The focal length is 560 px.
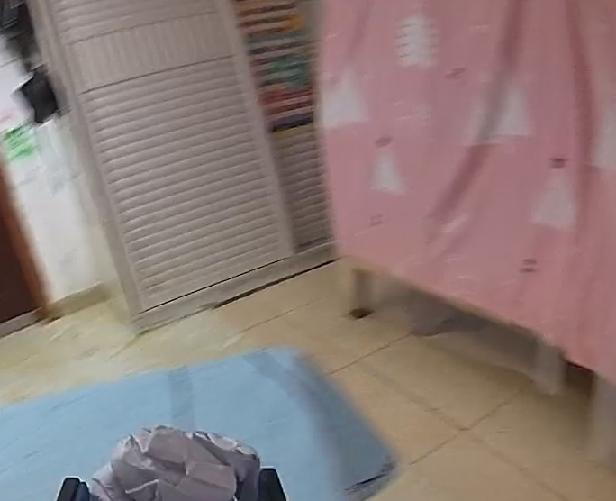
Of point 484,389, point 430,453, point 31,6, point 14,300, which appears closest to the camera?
point 430,453

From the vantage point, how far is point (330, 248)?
2669 mm

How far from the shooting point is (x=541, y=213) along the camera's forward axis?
1.294 m

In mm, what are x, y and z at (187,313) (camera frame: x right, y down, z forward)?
(-520, 270, 2348)

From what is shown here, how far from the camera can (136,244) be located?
2.168 meters

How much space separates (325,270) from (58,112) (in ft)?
4.449

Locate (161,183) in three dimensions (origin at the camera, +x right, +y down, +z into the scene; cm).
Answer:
(-57.9, -28.0, 218.0)

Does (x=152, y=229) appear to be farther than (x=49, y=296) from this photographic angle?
No

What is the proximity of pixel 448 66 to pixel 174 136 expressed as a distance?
1.177 metres

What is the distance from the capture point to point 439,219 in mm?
1580

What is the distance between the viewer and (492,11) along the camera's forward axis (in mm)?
1296

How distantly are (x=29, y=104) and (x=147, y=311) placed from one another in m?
0.987

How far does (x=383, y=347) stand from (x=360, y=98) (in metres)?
0.817

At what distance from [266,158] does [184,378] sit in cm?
210.8

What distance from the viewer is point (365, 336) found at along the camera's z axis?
1.945 m

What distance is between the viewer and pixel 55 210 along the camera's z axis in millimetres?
2510

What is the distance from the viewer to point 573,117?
3.900ft

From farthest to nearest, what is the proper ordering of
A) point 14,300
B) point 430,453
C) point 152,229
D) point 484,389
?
point 14,300 > point 152,229 > point 484,389 > point 430,453

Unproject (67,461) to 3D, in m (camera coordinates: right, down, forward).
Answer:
(-0.145, 0.128, 0.296)

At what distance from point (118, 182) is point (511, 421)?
1.631 meters

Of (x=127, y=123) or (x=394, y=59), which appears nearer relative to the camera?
(x=394, y=59)

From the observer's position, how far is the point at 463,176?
1481 mm

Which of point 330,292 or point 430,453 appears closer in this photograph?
point 430,453
